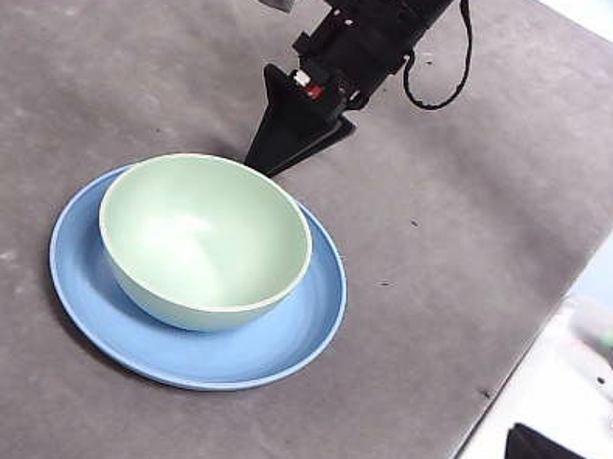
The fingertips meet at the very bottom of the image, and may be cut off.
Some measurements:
1. Sideways distance, fingertips to the green bowl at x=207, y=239?
Left 3.1 cm.
2. Q: how far are the fingertips from the plate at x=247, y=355?
~33.2 cm.
3. Would a 50 cm advance of the TCP along its approach vector fall short of the green bowl? Yes or no?
No.
